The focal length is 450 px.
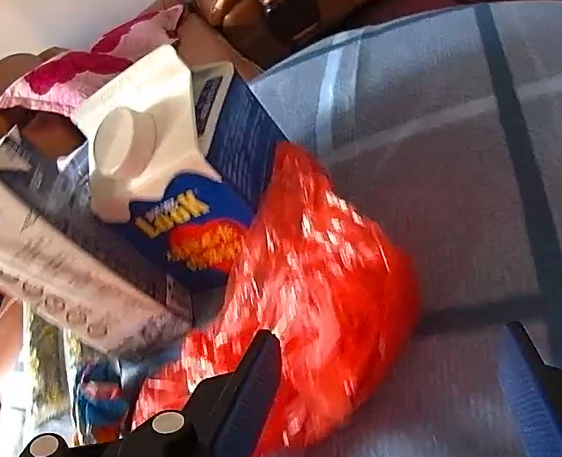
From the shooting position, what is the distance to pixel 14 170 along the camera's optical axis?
0.17 m

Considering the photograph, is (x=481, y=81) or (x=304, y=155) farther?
(x=481, y=81)

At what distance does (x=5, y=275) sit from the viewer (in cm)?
18.4

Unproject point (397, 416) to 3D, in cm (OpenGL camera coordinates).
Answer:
(3.8, -6.6, -14.2)

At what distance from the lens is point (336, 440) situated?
15.0cm

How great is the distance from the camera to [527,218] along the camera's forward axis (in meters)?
0.15

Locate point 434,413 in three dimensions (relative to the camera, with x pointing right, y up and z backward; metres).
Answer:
(0.049, -0.063, -0.135)

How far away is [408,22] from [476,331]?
8.50 inches

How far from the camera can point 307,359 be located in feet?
0.45

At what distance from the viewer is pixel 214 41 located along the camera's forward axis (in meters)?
1.30

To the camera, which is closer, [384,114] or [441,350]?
[441,350]

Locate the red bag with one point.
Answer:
(333, 283)

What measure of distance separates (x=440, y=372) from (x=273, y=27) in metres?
1.65

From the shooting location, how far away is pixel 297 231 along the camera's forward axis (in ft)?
0.51

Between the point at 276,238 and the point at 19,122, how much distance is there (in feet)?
4.81

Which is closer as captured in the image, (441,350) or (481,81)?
(441,350)

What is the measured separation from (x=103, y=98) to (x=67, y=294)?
0.301 ft

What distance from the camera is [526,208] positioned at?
155 mm
